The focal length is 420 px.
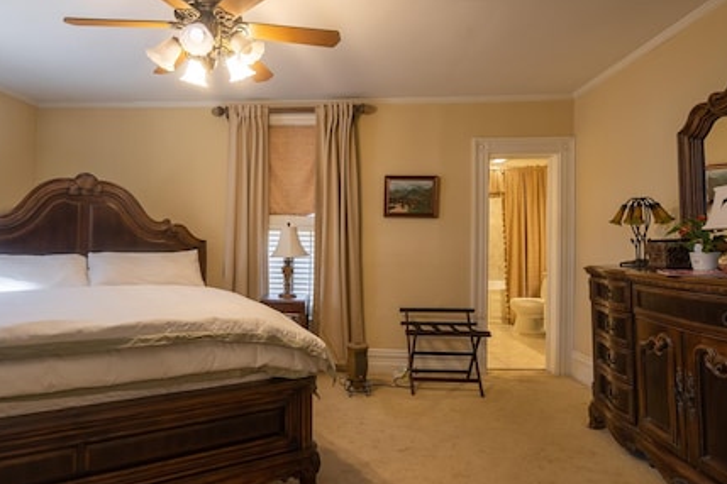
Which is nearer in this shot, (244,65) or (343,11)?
(244,65)

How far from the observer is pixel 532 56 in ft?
10.4

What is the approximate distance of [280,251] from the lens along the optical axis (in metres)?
3.56

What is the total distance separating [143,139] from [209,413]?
315cm

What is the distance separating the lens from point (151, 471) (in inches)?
59.7

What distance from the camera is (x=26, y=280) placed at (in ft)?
8.89

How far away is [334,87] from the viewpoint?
359 cm

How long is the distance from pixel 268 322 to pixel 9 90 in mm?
3594

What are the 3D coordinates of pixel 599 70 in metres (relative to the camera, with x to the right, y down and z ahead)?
(1.77, -1.32, 3.51)

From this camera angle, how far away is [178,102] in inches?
151

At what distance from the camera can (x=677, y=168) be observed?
2.86 m

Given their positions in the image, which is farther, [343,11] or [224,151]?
[224,151]

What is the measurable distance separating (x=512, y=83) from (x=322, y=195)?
6.03ft

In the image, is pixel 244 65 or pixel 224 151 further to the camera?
pixel 224 151

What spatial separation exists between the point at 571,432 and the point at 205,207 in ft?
11.2

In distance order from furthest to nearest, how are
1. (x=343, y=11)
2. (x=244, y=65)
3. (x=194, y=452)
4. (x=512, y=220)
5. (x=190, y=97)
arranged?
(x=512, y=220), (x=190, y=97), (x=343, y=11), (x=244, y=65), (x=194, y=452)

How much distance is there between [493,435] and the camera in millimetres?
2683

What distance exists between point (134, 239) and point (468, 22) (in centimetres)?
304

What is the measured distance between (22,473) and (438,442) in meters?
2.09

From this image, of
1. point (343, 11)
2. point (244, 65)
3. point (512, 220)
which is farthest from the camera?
point (512, 220)

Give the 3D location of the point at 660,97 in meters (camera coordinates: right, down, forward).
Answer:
(1.90, -0.94, 3.03)

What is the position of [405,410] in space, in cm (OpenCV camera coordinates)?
(27, 121, 301)

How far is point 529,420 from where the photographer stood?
2941mm
